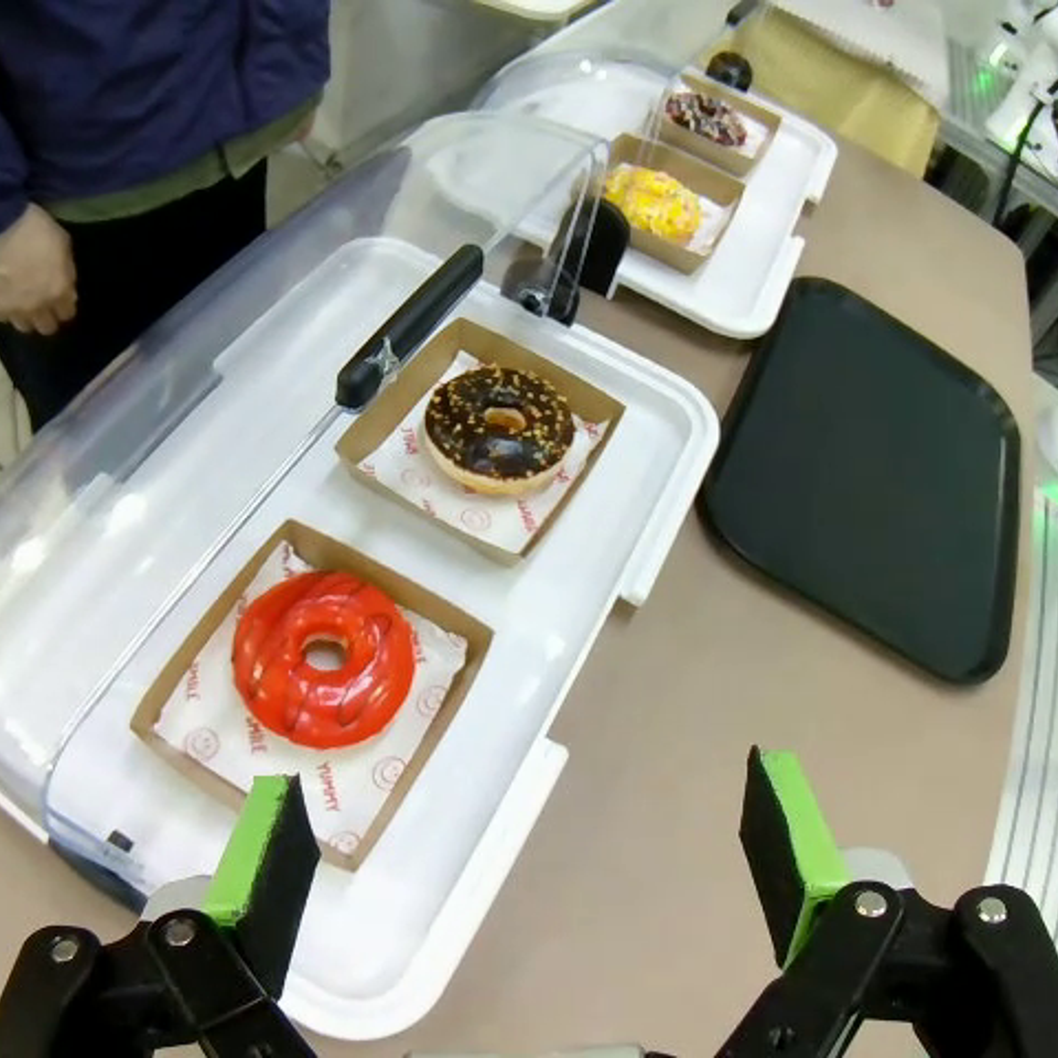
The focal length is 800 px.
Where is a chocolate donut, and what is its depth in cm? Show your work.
Pixel: (497, 419)
Edges: (433, 397), (561, 461)
Size in pixels = sqrt((561 - 433)**2 + (461 - 397)**2) = 143 px
True size ~ 8.8 cm
Depth = focal length * true size / size in pixels = 800 * 8.8 / 143 = 49.2 cm
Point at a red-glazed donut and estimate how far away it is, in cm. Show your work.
Pixel: (316, 706)
Edges: (241, 618), (403, 699)
Size in pixels = sqrt((403 - 241)**2 + (699 - 618)**2) = 181 px
True size ~ 9.0 cm
Depth = focal length * true size / size in pixels = 800 * 9.0 / 181 = 39.8 cm
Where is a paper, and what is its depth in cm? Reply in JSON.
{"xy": [208, 721], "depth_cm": 38.6}
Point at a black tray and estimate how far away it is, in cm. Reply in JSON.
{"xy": [865, 474], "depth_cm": 55.5}
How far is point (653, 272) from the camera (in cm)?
60.9
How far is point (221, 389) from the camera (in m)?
0.50
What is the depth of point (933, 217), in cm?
80.4
